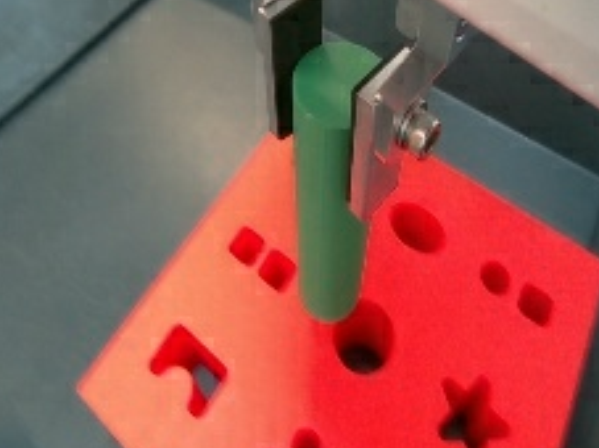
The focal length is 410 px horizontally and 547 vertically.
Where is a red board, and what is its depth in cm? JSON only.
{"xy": [428, 425], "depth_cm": 21.8}
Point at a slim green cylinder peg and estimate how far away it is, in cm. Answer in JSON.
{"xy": [331, 243], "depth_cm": 16.8}
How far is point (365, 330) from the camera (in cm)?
27.2
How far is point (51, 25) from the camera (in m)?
0.424
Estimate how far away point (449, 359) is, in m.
0.233
